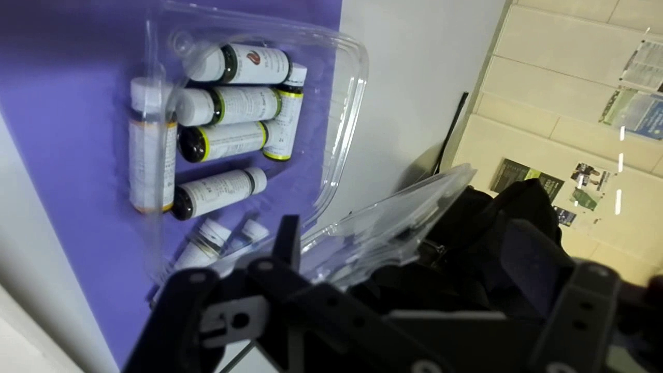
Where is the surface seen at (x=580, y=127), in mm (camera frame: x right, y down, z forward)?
(2558, -627, 3930)

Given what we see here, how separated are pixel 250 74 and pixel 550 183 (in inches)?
188.40

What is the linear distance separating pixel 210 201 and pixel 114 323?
0.376 feet

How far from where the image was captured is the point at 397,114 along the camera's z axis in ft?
1.895

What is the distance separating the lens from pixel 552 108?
3.950 m

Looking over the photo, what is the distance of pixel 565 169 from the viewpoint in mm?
4183

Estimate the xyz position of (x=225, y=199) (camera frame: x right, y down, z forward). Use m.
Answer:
(-0.078, 0.008, 0.273)

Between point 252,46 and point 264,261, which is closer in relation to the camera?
point 264,261

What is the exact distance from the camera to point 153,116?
199 millimetres

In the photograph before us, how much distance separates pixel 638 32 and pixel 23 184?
4407mm

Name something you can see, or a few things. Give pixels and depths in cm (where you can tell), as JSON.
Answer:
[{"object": "container", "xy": [348, 121], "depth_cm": 44.5}, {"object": "purple mat", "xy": [78, 156], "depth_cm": 19.9}, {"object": "tilted clear lid", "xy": [383, 223]}]

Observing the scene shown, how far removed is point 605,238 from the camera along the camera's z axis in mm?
4278

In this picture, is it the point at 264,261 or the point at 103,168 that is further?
the point at 103,168

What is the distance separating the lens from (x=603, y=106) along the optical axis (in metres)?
3.727

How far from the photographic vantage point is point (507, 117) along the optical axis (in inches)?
167.04

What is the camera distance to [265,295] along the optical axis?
105mm

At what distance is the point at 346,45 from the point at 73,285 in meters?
0.293

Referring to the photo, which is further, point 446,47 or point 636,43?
point 636,43
